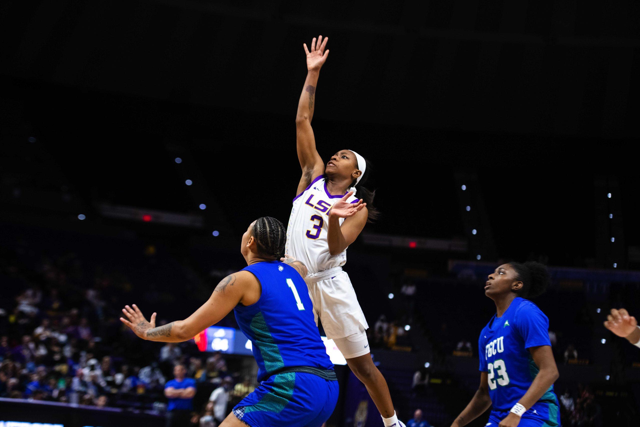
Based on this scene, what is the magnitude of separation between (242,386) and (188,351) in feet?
15.8

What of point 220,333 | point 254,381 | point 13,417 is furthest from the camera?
point 220,333

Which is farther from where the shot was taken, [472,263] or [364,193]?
[472,263]

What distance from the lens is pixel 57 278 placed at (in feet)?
64.1

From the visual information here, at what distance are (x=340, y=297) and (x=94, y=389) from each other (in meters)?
9.35

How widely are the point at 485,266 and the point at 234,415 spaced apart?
17.9 m

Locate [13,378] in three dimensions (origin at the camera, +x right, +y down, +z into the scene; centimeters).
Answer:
(-620, 334, 1148)

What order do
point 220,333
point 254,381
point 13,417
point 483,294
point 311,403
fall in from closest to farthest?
point 311,403 < point 13,417 < point 254,381 < point 220,333 < point 483,294

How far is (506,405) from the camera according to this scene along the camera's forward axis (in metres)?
3.87

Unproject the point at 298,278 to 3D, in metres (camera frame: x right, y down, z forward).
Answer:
(-0.13, 0.38, 3.32)

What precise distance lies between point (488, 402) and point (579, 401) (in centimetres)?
867

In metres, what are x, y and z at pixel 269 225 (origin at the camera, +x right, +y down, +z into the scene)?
(-0.29, 0.07, 3.33)

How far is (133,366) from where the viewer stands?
1407cm

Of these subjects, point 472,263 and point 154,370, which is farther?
point 472,263

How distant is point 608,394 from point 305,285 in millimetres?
12605

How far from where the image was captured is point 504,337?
13.1 ft

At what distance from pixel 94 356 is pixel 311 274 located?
1188cm

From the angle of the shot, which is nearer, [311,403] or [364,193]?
[311,403]

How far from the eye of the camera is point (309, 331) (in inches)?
125

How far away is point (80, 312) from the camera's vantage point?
17.8 m

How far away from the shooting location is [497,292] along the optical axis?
13.9 feet

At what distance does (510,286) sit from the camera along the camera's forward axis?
4.24 m

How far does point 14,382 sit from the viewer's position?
37.3 ft
